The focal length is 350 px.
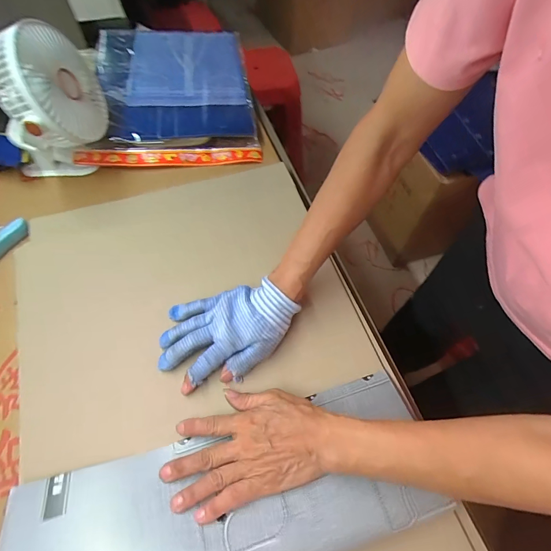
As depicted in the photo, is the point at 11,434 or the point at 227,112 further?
the point at 227,112

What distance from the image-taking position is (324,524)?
1.003ft

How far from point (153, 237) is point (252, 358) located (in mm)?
282

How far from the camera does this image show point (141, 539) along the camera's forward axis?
0.295 m

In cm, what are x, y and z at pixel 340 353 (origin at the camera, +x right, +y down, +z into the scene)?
(7.6, 9.2, 40.6)

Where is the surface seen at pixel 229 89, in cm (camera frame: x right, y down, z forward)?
(-8.7, -35.5, 66.0)

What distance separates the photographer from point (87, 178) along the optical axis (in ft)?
1.818

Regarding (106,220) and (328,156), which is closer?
(106,220)

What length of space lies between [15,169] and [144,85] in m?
0.262

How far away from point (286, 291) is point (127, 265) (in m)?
0.290

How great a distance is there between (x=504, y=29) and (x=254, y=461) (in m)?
0.381

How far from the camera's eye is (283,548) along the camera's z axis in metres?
0.293

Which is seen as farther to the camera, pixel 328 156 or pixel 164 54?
pixel 328 156

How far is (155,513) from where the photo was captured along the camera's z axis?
0.308 meters

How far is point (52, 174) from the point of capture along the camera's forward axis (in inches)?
21.75

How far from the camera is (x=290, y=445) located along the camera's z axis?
0.317m

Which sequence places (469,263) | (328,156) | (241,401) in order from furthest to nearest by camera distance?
1. (328,156)
2. (469,263)
3. (241,401)

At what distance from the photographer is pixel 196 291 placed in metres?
0.615

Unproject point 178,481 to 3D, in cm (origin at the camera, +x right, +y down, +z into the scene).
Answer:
(-9.2, 19.5, 32.8)

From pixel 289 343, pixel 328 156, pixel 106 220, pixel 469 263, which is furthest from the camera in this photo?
pixel 328 156

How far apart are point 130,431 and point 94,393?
69 millimetres

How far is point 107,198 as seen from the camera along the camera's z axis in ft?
1.882

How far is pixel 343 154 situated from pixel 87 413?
1.366 ft
